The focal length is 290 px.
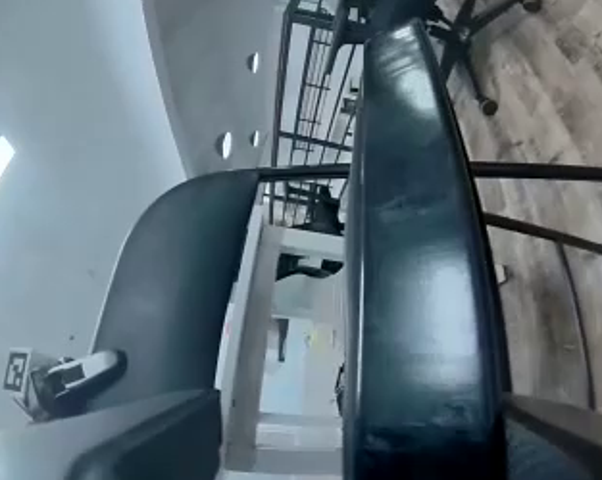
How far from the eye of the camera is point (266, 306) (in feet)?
2.104

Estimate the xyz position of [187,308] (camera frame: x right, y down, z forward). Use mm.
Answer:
(-144, 84, 351)

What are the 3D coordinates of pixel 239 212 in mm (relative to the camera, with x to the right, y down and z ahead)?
(-86, -39, 405)

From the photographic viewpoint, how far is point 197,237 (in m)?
0.391

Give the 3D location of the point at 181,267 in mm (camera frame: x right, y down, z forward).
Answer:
(-158, 36, 372)

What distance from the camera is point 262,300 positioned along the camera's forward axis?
64.2 cm

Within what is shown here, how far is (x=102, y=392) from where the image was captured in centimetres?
29.9

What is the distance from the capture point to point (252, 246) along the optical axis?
66.5 centimetres

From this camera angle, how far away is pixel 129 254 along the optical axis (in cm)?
39.1

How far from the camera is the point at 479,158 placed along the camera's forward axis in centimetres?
99.8

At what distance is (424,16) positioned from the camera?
82.5 centimetres

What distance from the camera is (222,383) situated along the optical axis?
1.704 ft
